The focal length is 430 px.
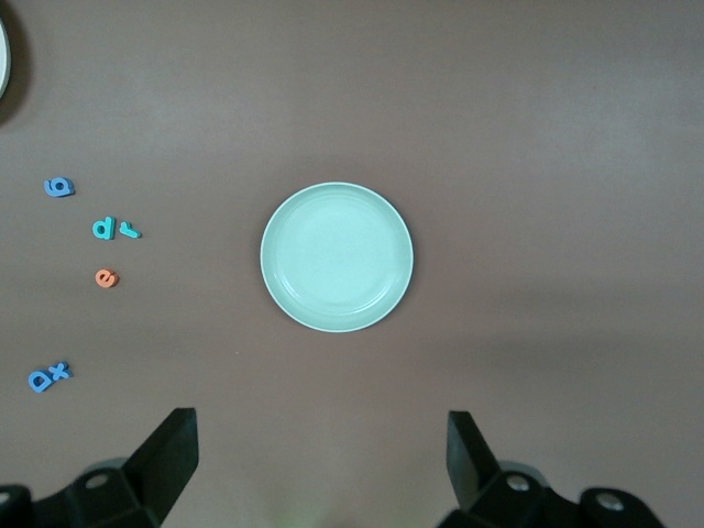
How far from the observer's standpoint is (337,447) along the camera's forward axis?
0.633 meters

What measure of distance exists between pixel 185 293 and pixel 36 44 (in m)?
0.367

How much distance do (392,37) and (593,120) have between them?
0.274 m

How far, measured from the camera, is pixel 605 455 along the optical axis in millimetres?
620

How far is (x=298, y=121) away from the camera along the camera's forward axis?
54.6 cm

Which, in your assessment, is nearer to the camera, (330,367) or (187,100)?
(187,100)

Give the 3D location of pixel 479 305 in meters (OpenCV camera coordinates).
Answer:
(0.170, 0.054, 0.584)

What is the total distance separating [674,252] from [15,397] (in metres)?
0.966

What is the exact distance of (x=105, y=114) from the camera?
1.814 feet

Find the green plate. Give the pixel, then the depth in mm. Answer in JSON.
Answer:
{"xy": [336, 255], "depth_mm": 573}

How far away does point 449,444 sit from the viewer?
147 mm

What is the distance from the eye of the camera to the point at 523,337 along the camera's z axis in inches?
23.25

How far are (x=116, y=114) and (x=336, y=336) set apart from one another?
16.32 inches

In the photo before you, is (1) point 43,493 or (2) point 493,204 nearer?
(2) point 493,204

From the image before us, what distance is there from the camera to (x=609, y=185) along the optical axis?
1.798ft

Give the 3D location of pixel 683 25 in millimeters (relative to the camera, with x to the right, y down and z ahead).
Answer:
(396, -289, 510)

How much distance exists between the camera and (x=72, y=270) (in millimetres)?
595

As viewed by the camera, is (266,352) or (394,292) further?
(266,352)
